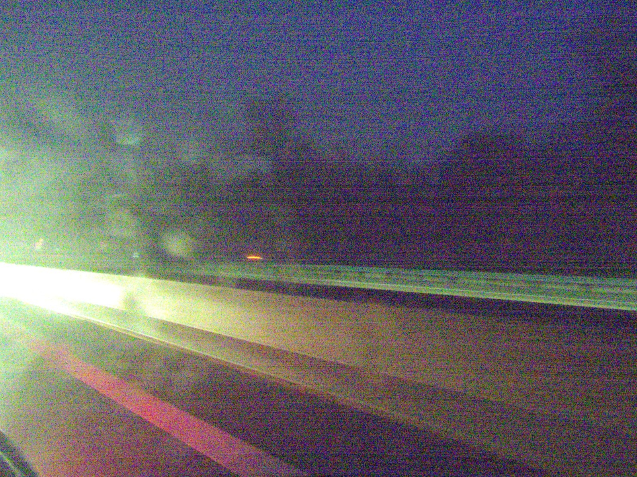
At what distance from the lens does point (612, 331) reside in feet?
8.48

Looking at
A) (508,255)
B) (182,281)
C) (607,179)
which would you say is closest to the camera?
(182,281)

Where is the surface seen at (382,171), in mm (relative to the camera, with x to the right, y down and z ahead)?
(6270, -6417, 39387)

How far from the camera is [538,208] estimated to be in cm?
2640

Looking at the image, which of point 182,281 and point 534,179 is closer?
point 182,281

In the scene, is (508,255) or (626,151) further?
(508,255)

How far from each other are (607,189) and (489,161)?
7.12 meters

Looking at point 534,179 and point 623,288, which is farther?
point 534,179

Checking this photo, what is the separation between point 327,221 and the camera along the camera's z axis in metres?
38.0

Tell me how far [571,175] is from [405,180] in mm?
12925

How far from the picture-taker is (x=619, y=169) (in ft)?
76.1

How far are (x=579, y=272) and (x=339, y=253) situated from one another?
90.3 feet

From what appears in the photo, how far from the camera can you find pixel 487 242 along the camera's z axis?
35.4 m

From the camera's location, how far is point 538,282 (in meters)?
19.2

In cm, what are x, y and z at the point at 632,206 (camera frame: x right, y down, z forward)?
(1696, -166, 2184)

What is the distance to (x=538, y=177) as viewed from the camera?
24956mm

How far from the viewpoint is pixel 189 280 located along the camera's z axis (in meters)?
7.47

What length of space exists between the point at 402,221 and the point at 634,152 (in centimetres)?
1870

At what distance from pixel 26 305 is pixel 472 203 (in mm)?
25106

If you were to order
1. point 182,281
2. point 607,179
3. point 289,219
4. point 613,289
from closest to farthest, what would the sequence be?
point 182,281, point 613,289, point 607,179, point 289,219

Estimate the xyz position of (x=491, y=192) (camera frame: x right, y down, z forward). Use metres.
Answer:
(10.80, -2.81, 24.98)

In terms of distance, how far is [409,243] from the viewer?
35327 millimetres

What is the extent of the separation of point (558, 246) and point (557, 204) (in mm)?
2628
